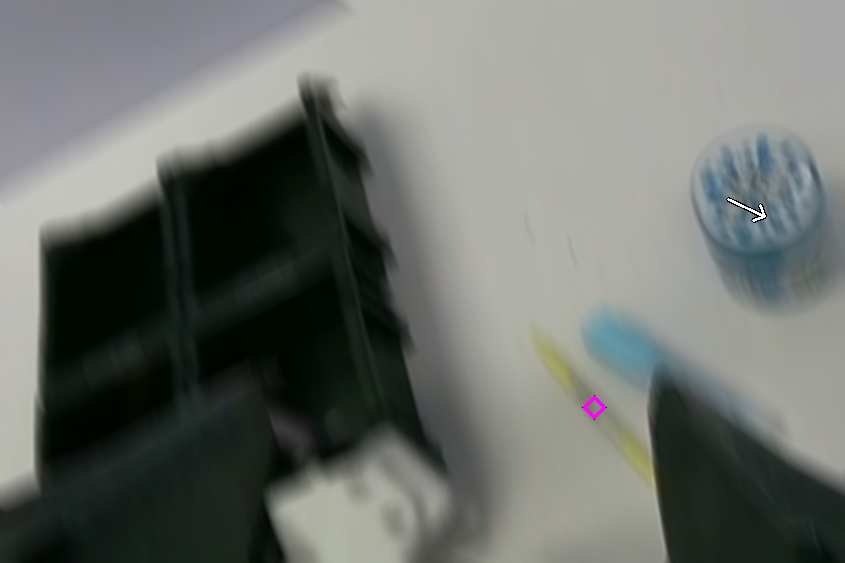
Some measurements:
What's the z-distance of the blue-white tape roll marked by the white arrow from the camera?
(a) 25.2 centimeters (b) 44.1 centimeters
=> b
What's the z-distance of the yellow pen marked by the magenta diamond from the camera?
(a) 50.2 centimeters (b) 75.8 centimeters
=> a
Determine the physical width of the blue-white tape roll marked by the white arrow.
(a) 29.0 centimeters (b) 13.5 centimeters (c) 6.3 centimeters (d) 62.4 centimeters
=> c
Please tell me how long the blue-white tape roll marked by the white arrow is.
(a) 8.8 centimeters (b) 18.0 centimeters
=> a
